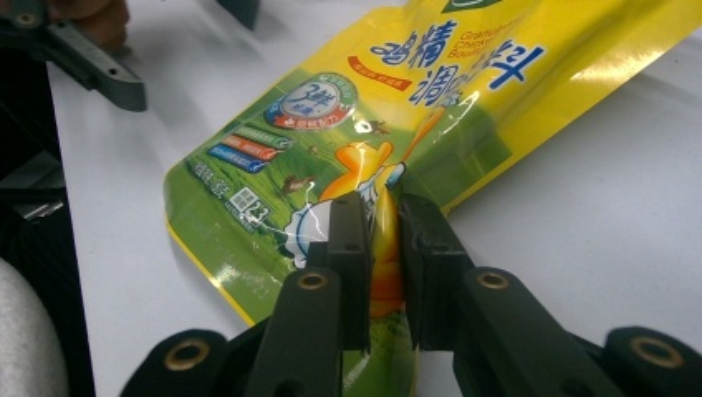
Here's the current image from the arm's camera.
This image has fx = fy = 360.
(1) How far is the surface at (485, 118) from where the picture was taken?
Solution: 0.095 metres.
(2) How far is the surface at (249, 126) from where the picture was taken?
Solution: 0.147 metres.
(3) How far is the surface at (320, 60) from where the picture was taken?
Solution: 0.178 metres.
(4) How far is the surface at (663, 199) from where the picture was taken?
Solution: 0.119 metres.
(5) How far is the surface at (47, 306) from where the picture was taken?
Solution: 0.254 metres.
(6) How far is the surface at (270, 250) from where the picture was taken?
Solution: 0.098 metres.
